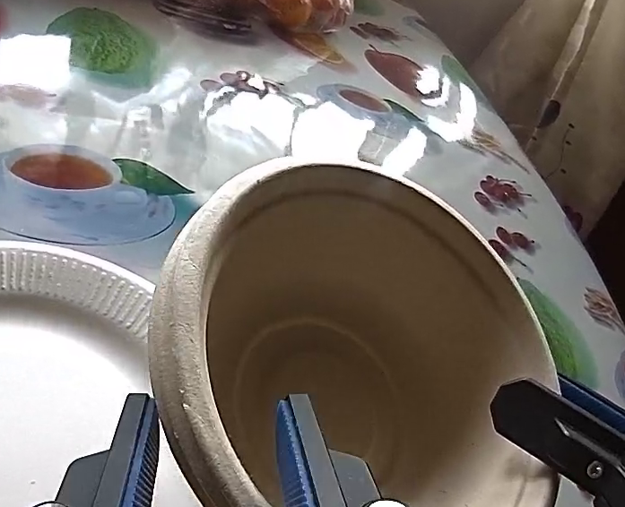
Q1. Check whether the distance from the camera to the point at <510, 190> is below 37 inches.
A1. Yes.

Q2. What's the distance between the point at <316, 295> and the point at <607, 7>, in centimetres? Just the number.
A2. 65.0

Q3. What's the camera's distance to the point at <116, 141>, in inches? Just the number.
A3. 11.2

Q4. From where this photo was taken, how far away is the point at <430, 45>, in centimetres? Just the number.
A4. 63.8

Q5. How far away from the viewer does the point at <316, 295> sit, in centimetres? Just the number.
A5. 18.0

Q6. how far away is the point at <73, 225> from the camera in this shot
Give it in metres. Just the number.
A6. 0.237

